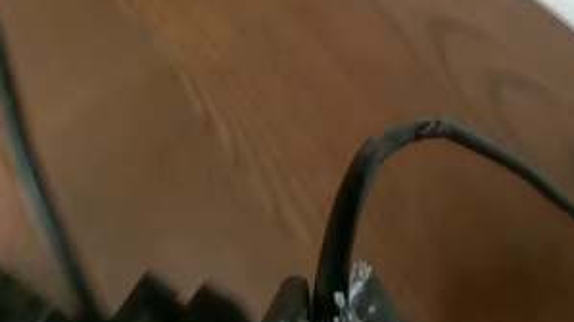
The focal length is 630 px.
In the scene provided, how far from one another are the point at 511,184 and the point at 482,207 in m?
0.034

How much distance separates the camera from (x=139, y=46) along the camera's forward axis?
2.286 feet

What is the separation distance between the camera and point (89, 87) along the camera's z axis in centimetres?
68.5

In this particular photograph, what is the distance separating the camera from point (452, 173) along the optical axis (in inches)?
22.22

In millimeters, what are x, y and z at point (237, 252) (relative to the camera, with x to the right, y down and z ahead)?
(-44, 81, 570)

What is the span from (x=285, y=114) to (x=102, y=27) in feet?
0.838

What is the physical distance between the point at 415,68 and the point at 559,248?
220 millimetres

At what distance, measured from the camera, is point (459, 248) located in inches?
21.04

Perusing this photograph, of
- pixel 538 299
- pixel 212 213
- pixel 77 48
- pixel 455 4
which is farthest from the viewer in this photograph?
pixel 77 48

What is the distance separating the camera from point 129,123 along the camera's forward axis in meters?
0.654

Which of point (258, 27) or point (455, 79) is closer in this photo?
point (455, 79)

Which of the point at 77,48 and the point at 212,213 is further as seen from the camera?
the point at 77,48

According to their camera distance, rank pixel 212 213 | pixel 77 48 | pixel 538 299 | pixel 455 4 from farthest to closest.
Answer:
pixel 77 48
pixel 455 4
pixel 212 213
pixel 538 299

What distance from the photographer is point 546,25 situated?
614mm

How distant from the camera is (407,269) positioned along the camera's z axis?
535 mm

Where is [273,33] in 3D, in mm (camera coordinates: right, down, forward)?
(-14, -139, 672)

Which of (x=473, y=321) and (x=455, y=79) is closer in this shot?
(x=473, y=321)

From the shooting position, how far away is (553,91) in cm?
58.1

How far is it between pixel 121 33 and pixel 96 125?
12.0cm

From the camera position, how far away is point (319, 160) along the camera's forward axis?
59.4 cm

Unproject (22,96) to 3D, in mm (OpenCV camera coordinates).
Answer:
(-291, -72, 696)

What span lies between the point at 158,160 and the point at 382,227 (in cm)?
23.2

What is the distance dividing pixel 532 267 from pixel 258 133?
0.280 m
